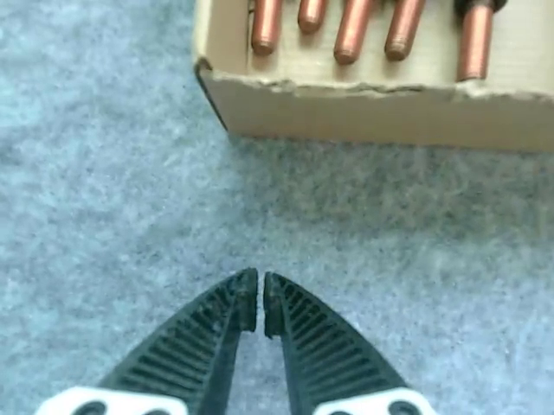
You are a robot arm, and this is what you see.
Input: camera distance: the spot at pixel [410, 233] less than the box wall at [372, 107]? (yes/no)
Output: No
Input: What's the depth of the spot at pixel [180, 190] in this frame in centimeters? Leave out the unit.
Output: 14.3
Input: Along the optical axis, what's the offset from the spot at pixel [305, 360] to the spot at pixel [524, 211] in centimeters? Leave out the unit.
Output: 5.1
Input: camera to the spot at pixel [163, 41] distance pls
(in centimeters) Leave out the unit.
Output: 15.1
